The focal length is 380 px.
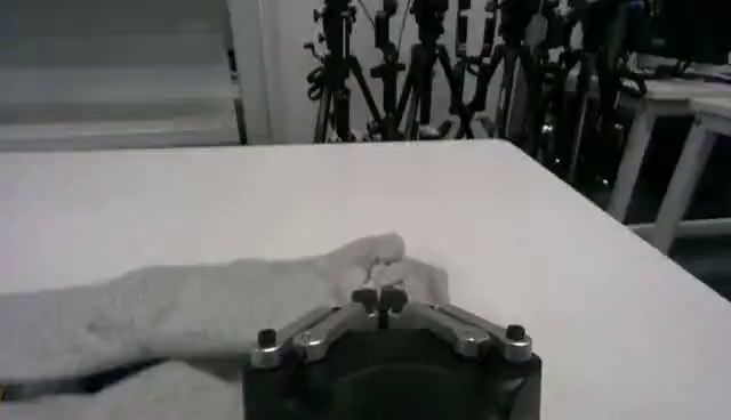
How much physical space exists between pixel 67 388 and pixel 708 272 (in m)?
1.592

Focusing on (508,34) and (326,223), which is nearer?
(326,223)

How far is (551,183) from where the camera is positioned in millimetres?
464

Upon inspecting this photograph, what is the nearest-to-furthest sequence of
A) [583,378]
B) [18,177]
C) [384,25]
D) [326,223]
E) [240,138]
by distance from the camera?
[583,378] → [326,223] → [18,177] → [240,138] → [384,25]

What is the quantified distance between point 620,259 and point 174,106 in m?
1.248

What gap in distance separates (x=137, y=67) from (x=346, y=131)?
75.0cm

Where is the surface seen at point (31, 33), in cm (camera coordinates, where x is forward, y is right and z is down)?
(113.5, -102.3, -55.5)

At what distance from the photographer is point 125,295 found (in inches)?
10.23

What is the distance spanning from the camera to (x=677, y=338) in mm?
238

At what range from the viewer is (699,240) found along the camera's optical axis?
138.5 cm

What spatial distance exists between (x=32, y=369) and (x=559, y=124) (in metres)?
1.289

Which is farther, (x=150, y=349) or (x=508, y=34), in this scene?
(x=508, y=34)

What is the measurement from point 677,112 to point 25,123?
1826 millimetres

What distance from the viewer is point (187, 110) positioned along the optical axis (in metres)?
1.131

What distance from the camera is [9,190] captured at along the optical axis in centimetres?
46.4

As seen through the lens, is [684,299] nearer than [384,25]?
Yes

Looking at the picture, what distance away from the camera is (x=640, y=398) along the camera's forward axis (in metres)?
0.200

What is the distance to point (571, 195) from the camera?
43.2 centimetres

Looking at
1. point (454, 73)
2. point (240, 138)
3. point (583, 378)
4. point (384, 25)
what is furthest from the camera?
point (454, 73)

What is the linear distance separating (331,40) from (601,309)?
99.6 centimetres

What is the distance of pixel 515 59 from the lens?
3.708ft

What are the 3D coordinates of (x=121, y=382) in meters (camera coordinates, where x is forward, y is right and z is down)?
(0.209, -0.139, 0.092)

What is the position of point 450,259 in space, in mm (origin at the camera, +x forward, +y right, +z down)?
(320, 68, 36)
